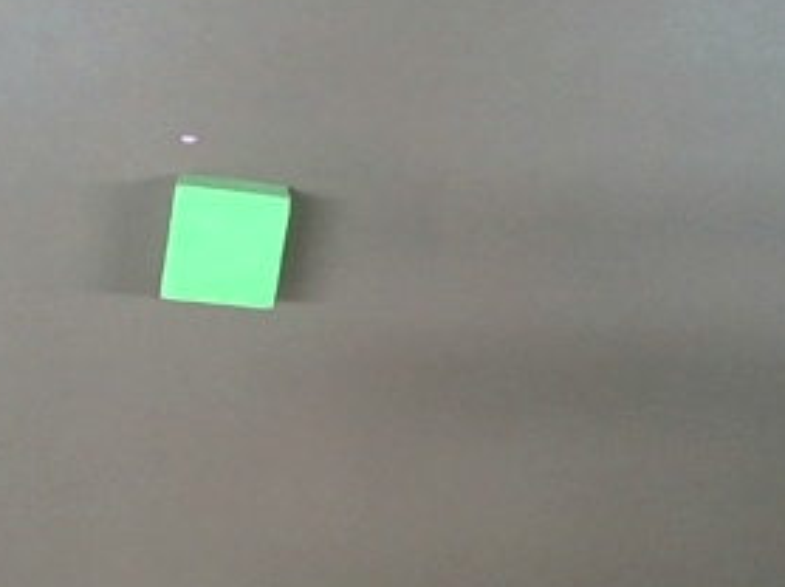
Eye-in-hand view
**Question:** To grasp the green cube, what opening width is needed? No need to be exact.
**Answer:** roughly 6 cm

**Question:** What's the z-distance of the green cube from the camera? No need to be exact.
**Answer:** roughly 57 cm

